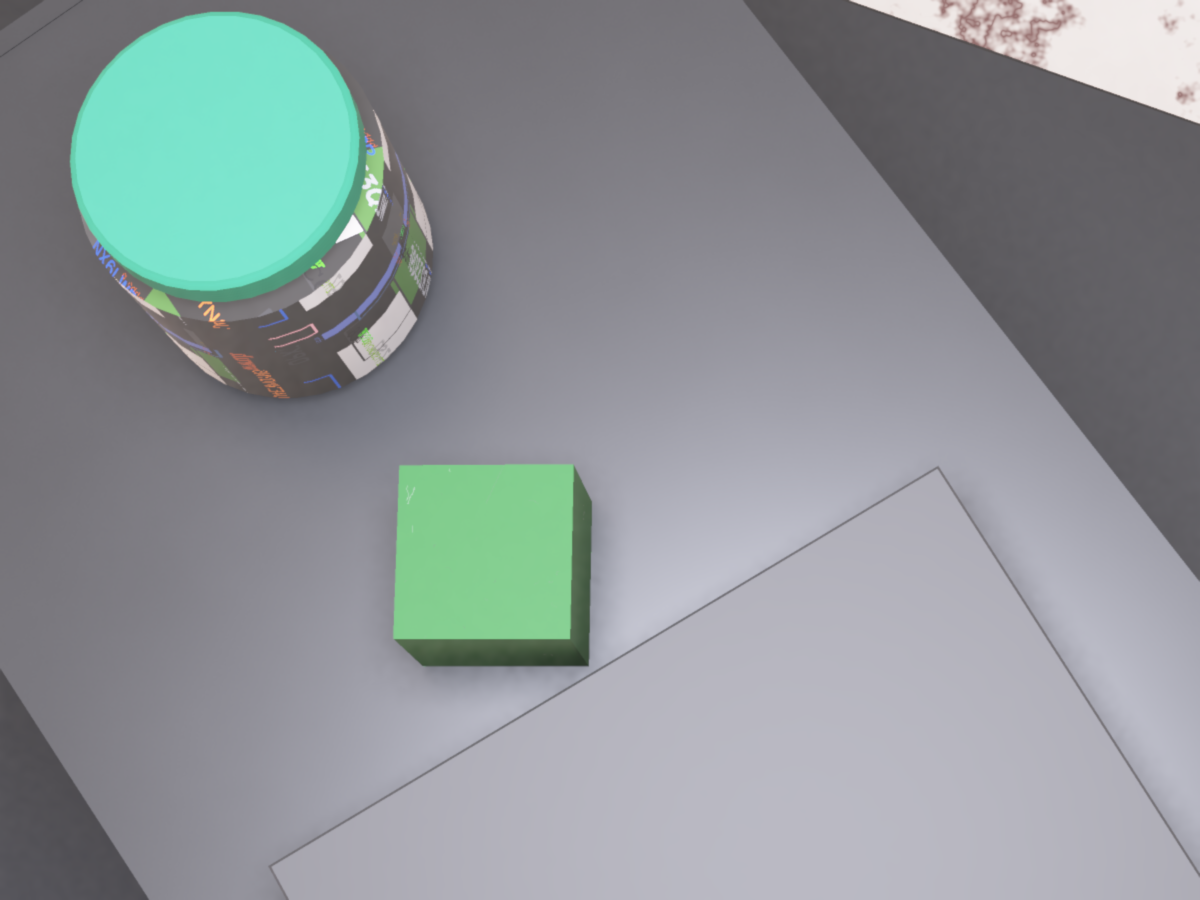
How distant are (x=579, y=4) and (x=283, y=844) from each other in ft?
0.905

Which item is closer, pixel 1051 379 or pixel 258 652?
pixel 258 652

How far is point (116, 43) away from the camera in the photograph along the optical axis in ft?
2.876

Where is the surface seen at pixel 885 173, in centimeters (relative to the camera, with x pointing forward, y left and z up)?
(115.9, -12.0, 11.7)

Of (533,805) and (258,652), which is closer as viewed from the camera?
(533,805)

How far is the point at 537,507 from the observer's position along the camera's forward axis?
30.54 inches

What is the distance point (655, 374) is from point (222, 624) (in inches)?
5.95

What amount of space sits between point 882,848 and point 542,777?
96mm

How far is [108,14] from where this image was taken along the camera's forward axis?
0.879 m

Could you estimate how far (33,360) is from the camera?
855mm

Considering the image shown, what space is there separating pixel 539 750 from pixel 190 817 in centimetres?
11.8

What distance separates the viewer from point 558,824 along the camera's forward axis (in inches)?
30.03

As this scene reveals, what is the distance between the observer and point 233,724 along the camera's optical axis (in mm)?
821

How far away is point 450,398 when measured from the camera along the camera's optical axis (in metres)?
0.838

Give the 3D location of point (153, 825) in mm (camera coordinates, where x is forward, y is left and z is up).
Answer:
(817, 133, -112)

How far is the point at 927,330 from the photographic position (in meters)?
0.827

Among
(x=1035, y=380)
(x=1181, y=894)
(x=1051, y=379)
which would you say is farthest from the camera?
(x=1051, y=379)

